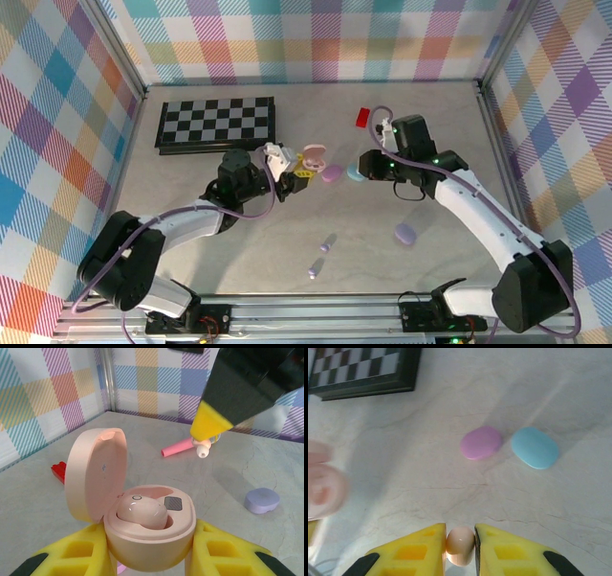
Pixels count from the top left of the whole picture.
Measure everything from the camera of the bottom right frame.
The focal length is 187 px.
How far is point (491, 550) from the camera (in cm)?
6.5
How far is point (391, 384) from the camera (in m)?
0.36
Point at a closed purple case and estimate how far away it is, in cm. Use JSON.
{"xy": [481, 442], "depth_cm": 26.1}
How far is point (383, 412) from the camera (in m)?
0.41
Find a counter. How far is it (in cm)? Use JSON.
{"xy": [427, 471], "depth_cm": 32.8}
